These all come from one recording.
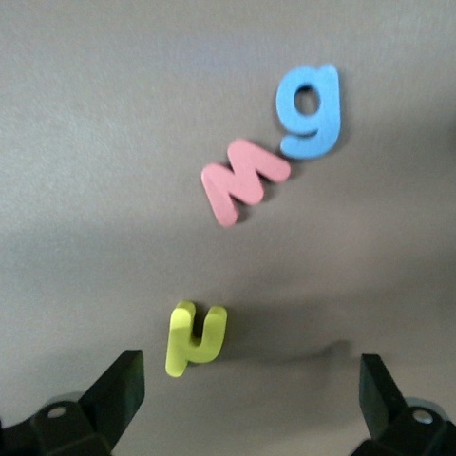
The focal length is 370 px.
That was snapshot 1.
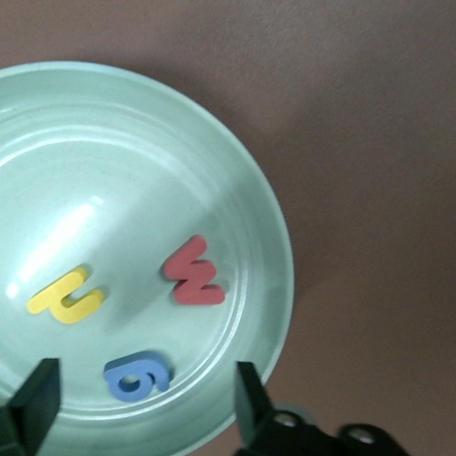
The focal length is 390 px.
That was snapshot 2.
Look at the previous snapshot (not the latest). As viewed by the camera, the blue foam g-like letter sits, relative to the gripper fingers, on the right.
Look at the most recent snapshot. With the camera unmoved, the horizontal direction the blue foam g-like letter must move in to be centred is right.
